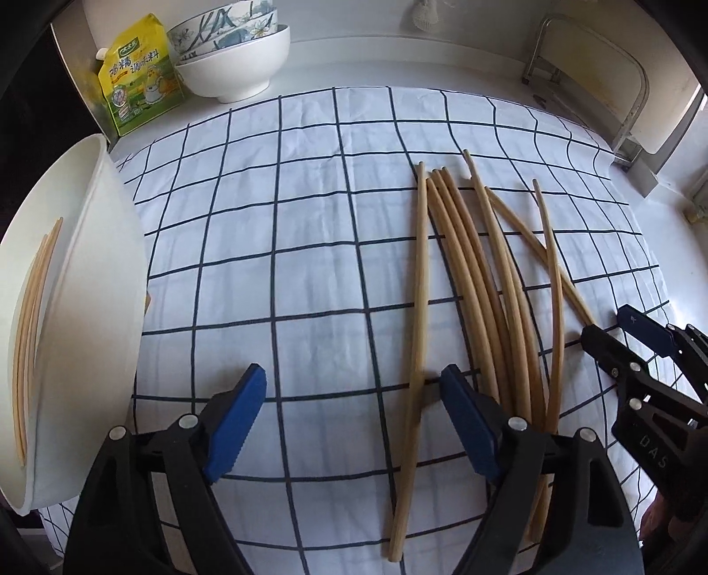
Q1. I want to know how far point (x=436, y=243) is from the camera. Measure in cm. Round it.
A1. Point (x=436, y=243) sits about 15 cm away.

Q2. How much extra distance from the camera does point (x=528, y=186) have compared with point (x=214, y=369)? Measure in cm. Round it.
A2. By about 5 cm.

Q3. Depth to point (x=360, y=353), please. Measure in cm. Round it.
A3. Somewhere near 12 cm.

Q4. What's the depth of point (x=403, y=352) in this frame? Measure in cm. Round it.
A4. It's roughly 12 cm from the lens.

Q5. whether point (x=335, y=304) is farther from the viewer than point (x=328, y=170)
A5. no

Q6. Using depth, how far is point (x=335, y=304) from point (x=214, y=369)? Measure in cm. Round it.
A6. Looks like 7 cm.

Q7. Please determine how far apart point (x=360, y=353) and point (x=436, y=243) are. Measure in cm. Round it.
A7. Around 8 cm, point to point.

